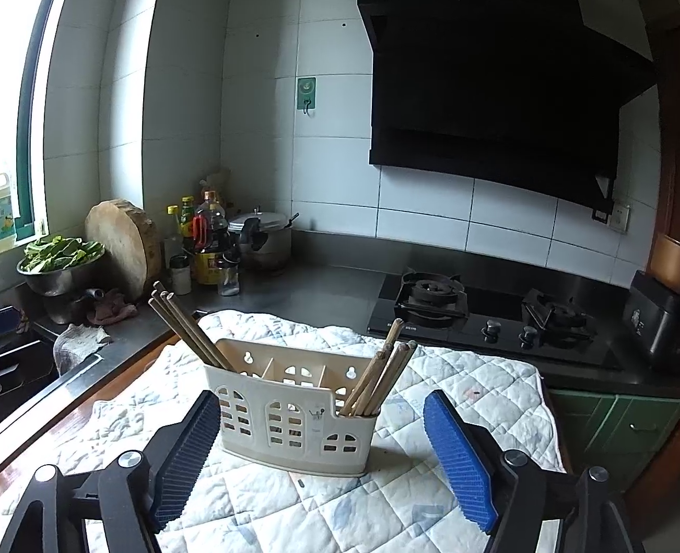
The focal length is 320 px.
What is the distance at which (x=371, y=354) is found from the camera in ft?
1.936

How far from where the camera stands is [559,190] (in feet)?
2.820

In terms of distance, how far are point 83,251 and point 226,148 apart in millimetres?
734

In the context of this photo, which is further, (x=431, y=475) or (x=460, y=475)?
(x=431, y=475)

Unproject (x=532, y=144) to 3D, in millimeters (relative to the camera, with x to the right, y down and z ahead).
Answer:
(613, -434, 832)

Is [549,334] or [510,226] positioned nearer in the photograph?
[549,334]

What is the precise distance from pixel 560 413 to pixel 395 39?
1.113 m

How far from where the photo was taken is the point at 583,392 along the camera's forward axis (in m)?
0.578

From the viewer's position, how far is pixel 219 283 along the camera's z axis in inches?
34.18

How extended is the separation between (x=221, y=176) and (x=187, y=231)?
0.333 m

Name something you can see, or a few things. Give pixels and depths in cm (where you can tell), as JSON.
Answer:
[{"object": "sink", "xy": [33, 383]}, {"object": "gas hob", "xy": [493, 315]}, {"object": "pot", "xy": [263, 240], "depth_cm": 97.4}, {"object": "cream plastic utensil holder", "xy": [292, 417], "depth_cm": 30.2}, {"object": "quilted white cloth", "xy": [300, 545], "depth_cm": 23.5}]

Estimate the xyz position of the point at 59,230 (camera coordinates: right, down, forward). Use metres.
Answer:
(-0.895, -0.181, 0.738)

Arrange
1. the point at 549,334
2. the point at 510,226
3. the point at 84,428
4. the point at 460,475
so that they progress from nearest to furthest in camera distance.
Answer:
1. the point at 460,475
2. the point at 84,428
3. the point at 549,334
4. the point at 510,226

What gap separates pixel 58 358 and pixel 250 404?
60.8 cm

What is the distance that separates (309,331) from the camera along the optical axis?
67.1cm

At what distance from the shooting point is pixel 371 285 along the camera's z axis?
1013mm

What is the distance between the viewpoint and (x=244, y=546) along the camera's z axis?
8.83 inches

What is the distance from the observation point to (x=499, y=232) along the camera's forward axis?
1025 mm
